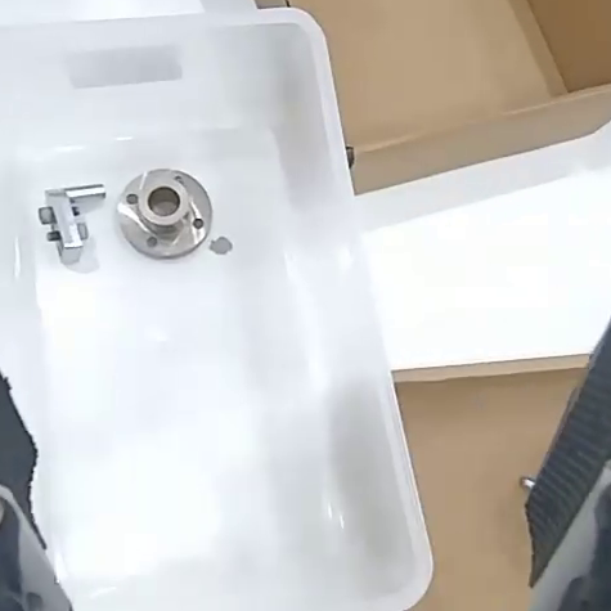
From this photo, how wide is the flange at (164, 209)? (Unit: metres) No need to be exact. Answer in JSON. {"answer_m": 0.06}
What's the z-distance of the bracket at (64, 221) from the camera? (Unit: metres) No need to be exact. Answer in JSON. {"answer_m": 0.36}
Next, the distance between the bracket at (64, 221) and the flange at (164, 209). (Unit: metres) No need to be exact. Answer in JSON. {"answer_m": 0.06}
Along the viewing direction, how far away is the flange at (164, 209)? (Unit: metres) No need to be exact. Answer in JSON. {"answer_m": 0.38}
